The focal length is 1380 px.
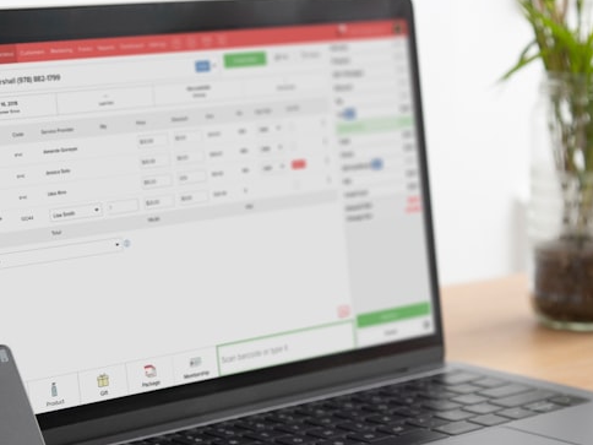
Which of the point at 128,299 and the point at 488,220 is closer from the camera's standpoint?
the point at 128,299

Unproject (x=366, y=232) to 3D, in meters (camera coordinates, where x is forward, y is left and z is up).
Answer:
(1.06, -0.05, -0.01)

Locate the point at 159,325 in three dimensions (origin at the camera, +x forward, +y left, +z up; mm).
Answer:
(938, 92, -70)

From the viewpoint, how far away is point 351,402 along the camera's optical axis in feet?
3.19

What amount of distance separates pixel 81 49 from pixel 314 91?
195mm

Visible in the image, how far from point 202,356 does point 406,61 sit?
30 centimetres

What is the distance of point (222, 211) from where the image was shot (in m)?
0.98

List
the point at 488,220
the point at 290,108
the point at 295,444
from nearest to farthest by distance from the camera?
the point at 295,444 → the point at 290,108 → the point at 488,220

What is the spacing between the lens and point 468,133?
239 cm

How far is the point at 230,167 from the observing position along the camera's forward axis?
993mm

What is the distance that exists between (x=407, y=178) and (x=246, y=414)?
9.6 inches

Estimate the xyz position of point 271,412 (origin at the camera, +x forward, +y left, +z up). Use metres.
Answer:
(0.95, 0.02, -0.13)

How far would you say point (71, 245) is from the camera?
2.98 ft

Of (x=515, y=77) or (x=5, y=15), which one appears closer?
(x=5, y=15)

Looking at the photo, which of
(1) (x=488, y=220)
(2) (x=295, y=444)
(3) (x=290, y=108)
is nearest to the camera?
(2) (x=295, y=444)

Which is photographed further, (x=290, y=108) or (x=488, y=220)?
(x=488, y=220)

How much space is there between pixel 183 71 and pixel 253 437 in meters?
0.26

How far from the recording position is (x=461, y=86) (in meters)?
2.36

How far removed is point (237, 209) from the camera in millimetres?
992

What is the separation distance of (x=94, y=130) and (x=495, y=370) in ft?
1.18

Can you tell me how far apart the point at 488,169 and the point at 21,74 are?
161cm

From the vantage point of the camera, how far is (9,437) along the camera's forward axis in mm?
734

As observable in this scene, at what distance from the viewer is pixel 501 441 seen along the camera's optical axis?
865 mm
